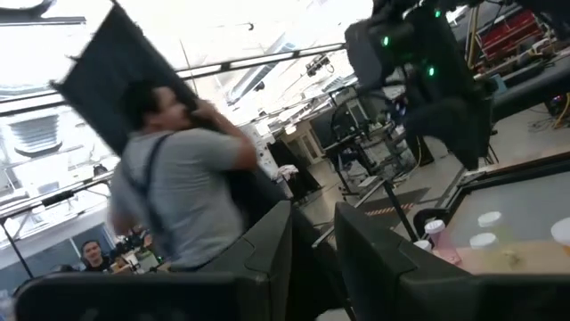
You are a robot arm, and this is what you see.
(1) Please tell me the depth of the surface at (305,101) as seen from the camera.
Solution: Approximately 470.3 centimetres.
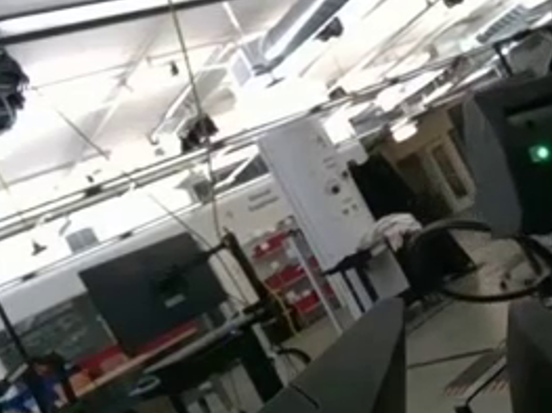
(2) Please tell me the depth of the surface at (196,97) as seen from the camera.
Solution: Approximately 491.9 centimetres.
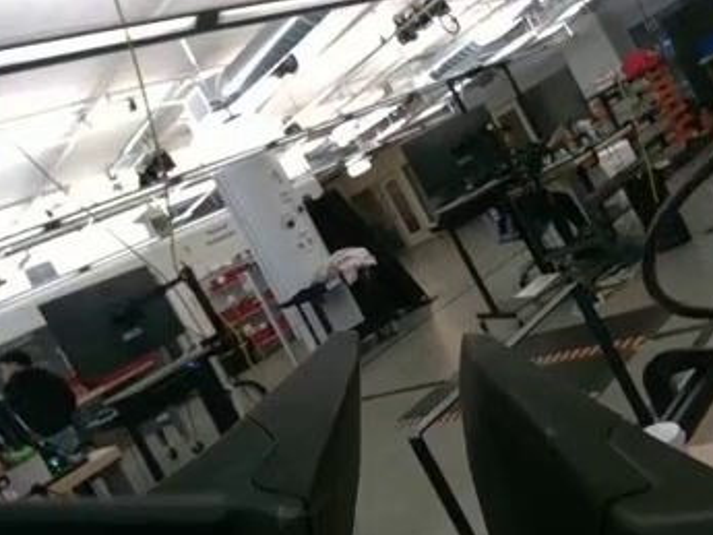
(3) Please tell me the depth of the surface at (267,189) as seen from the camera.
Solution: Approximately 489.8 centimetres.
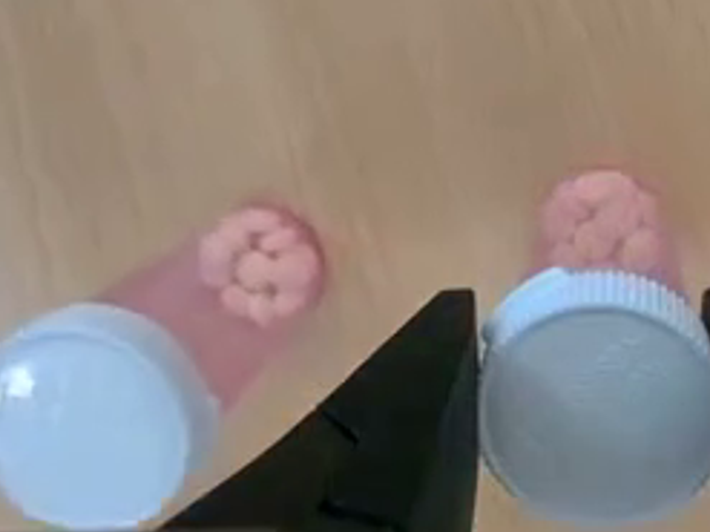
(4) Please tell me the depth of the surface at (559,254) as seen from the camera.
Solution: Approximately 14.8 centimetres.
